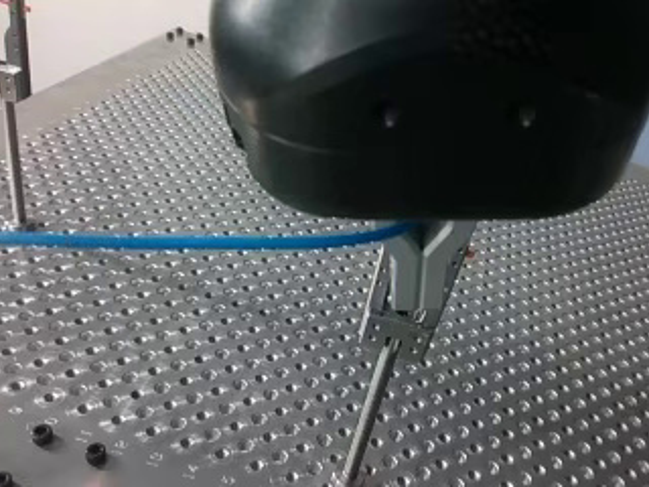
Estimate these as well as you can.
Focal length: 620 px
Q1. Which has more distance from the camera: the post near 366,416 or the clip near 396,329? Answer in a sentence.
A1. For the clip near 396,329 versus the post near 366,416, the deeper object is the post.

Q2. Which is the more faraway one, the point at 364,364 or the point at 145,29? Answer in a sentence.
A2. Of the pair the point at 364,364 and the point at 145,29, the one farther out is the point at 145,29.

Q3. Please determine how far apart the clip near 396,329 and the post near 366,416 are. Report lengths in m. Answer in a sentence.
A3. The actual distance between the clip near 396,329 and the post near 366,416 is close to 0.065 metres.

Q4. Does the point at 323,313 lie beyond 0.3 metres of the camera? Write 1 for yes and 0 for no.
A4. 1

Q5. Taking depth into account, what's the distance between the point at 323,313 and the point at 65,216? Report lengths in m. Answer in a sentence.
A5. The point at 323,313 and the point at 65,216 sit about 0.213 metres from each other.

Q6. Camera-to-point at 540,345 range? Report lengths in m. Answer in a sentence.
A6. As far as I can tell, the point at 540,345 is 0.463 metres from the camera.

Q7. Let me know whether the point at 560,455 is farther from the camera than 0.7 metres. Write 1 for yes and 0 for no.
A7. 0

